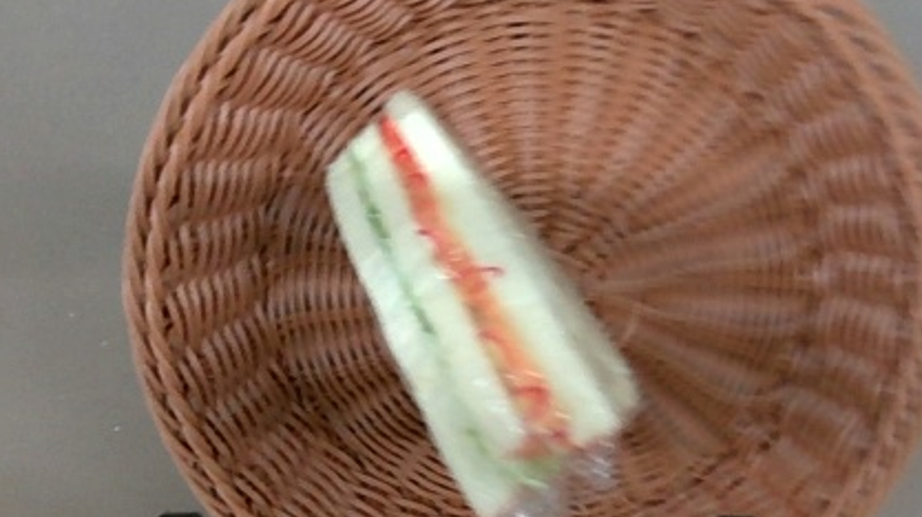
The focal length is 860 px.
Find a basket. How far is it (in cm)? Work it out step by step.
Position in the image: (768, 157)
Opposite edges: (184, 469), (899, 59)
Size in pixels = √((899 − 184)² + (469 − 59)²) = 824 px
Actual size ≈ 29.0 cm
Depth = focal length × actual size ÷ size in pixels = 860 × 29.0 ÷ 824 = 30.3 cm
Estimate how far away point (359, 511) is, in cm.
35.1
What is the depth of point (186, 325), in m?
0.312
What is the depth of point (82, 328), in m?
0.357
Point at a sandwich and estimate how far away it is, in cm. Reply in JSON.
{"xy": [476, 310], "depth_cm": 25.7}
